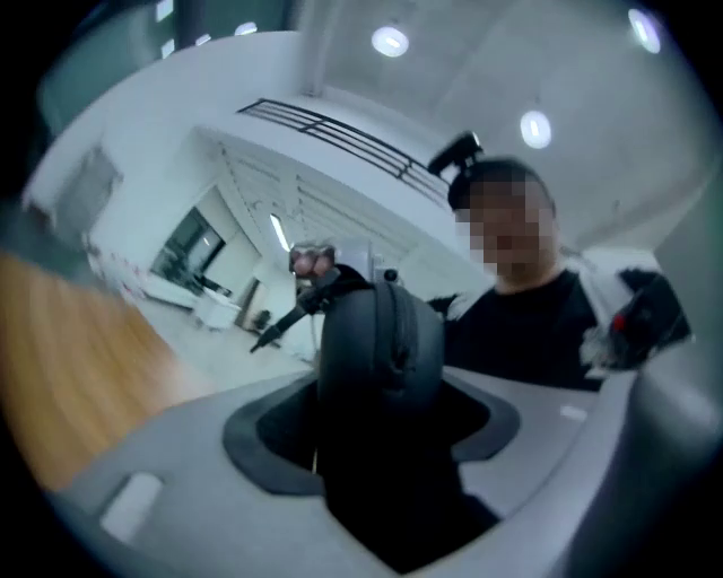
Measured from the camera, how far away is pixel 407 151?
1951 millimetres

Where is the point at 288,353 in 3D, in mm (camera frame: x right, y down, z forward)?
(-2206, 1828, 4231)

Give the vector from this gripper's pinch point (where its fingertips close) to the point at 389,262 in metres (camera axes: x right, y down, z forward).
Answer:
(0.284, -0.421, 2.402)

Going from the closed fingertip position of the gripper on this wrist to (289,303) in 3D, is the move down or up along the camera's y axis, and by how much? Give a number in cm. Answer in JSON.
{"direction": "down", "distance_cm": 41.7}

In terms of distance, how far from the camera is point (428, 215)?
1.574 m

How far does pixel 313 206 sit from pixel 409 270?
159.7 cm

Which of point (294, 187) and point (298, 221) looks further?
point (298, 221)

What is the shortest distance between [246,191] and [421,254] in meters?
3.134

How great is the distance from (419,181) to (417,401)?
7.227 feet

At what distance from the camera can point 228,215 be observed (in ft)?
9.603

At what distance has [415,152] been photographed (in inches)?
78.48

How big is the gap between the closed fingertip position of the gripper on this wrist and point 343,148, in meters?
2.293

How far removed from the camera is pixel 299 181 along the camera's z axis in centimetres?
175.4

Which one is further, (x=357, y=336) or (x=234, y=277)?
(x=234, y=277)

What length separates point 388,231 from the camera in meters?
1.930

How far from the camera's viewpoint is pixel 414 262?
7.239 feet

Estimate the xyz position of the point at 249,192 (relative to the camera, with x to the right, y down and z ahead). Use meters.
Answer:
(-2.128, -1.677, 2.425)

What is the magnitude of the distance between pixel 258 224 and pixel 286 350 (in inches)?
129.24

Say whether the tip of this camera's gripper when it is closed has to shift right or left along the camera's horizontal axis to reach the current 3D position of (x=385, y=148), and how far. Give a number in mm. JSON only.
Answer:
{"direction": "right", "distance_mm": 197}

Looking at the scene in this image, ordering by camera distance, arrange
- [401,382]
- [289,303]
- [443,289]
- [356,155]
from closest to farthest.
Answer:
[401,382], [356,155], [443,289], [289,303]

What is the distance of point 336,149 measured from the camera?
1.519 m

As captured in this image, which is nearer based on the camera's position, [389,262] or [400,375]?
[400,375]

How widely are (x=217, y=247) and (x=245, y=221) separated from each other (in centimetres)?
87.2

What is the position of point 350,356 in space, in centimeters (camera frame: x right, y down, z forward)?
(-0.9, 3.5, 8.2)

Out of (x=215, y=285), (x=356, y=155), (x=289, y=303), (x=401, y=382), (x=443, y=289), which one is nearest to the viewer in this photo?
(x=401, y=382)

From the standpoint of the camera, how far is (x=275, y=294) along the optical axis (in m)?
4.686

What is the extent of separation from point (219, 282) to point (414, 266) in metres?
4.514
